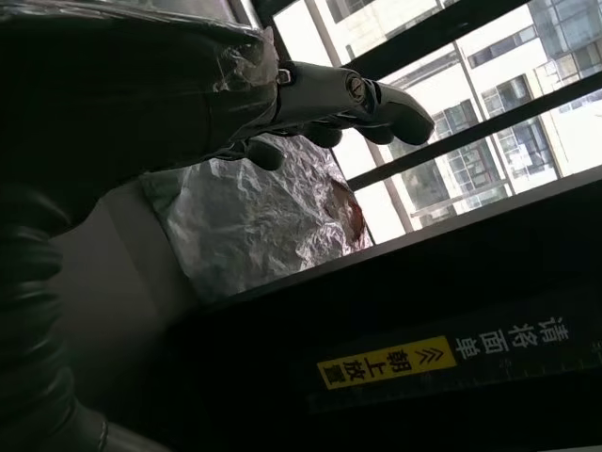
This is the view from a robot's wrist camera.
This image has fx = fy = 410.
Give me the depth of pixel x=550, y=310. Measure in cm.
Roughly 22.2 cm
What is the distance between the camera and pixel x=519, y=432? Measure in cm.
Roughly 24.6 cm
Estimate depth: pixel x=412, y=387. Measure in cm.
Roughly 27.1 cm
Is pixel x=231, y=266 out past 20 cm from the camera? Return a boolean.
True
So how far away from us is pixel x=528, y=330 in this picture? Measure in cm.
Roughly 23.0 cm
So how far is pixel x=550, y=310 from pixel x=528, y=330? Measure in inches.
Roughly 0.7 in
